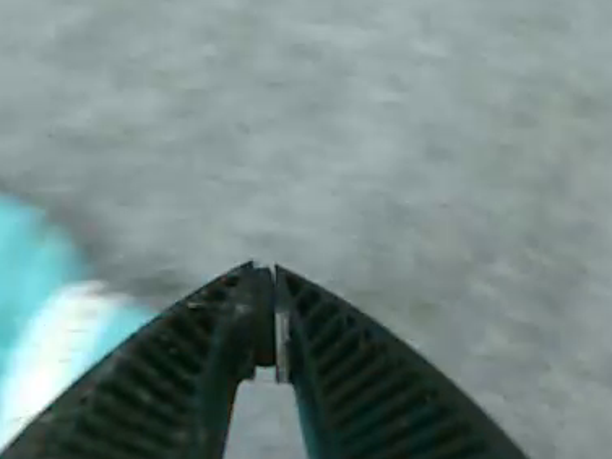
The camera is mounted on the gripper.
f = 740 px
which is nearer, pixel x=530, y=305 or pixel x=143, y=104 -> pixel x=143, y=104
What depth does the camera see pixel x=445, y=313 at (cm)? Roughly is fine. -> 21 centimeters
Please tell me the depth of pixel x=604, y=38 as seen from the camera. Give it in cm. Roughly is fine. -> 23 centimeters
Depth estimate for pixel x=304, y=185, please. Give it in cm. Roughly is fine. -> 20 centimeters
